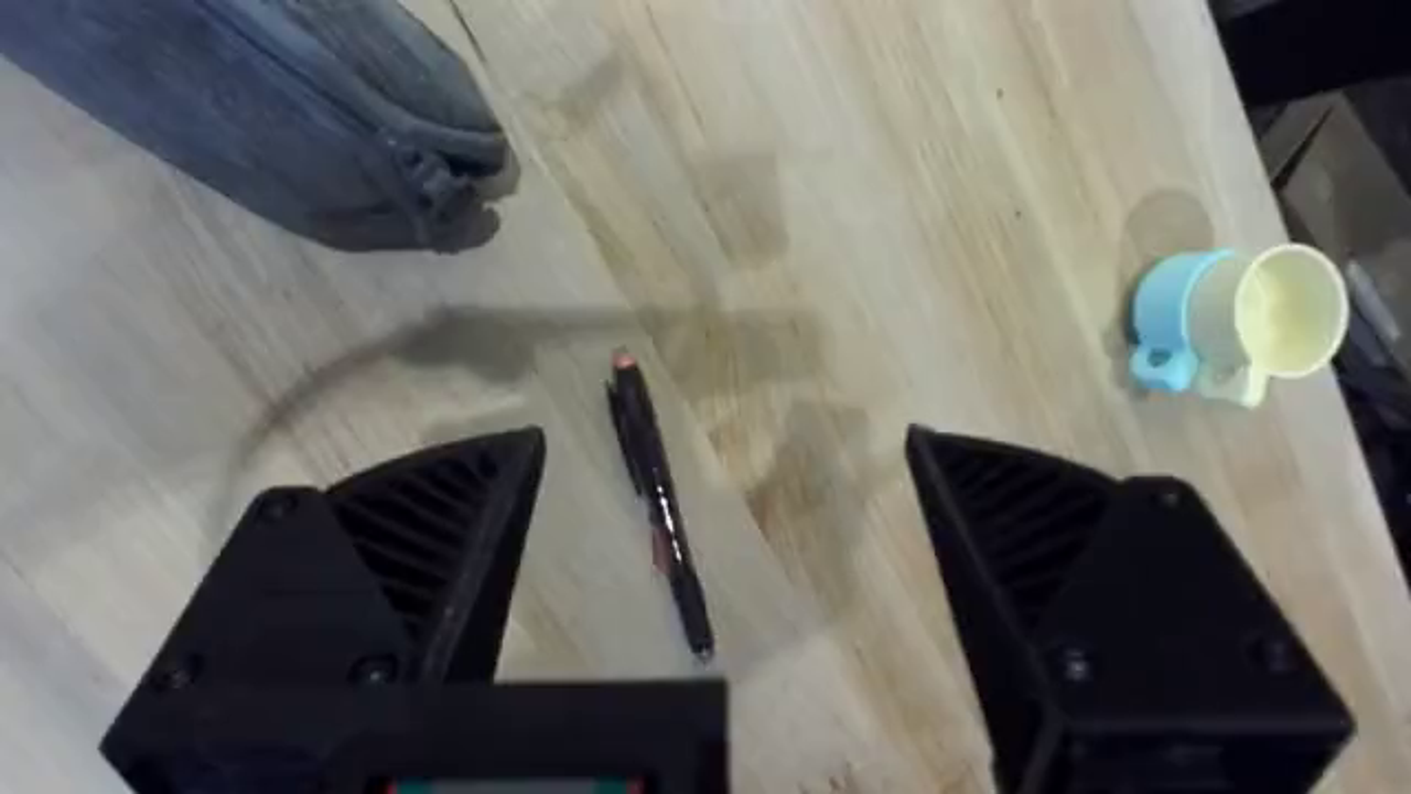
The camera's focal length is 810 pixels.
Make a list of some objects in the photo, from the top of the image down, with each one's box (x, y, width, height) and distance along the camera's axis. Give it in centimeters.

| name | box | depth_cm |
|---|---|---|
| dark blue pouch | [0, 0, 516, 251] | 21.2 |
| yellow cup | [1188, 245, 161, 163] | 34.5 |
| light blue cup | [1129, 249, 103, 144] | 37.0 |
| black pen | [606, 351, 108, 311] | 32.3 |

